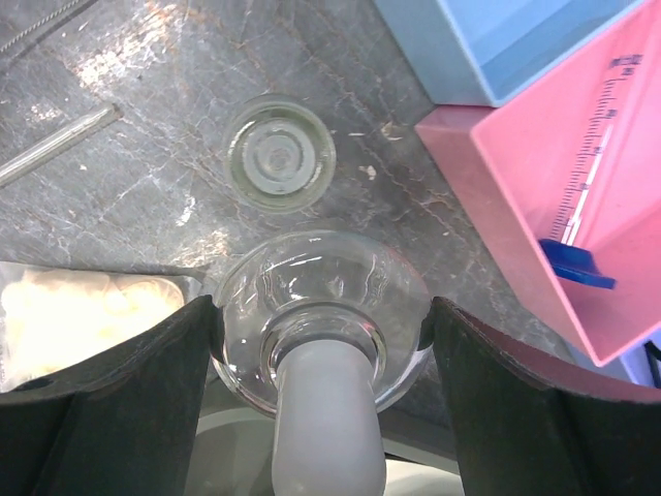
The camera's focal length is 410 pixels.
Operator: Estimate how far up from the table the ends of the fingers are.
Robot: The tool tip's height over the table is 3.8 inches.
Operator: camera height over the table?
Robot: The camera is 9.0 inches above the table.
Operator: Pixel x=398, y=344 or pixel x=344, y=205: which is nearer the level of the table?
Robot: Of pixel x=398, y=344 and pixel x=344, y=205, pixel x=344, y=205 is lower.
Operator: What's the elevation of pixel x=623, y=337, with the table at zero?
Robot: Pixel x=623, y=337 is 2.6 inches above the table.
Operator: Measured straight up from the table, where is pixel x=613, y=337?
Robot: Relative to the table, the height of pixel x=613, y=337 is 2.5 inches.
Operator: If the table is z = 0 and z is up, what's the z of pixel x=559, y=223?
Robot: Relative to the table, the height of pixel x=559, y=223 is 1.1 inches.
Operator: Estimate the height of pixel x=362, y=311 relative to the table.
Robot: Measured up from the table, pixel x=362, y=311 is at 4.4 inches.
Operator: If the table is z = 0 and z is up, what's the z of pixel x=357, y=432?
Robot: Pixel x=357, y=432 is 6.0 inches above the table.
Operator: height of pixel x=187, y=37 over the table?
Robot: Pixel x=187, y=37 is 0.0 inches above the table.
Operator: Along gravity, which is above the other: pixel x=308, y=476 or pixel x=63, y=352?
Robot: The one that's higher is pixel x=308, y=476.
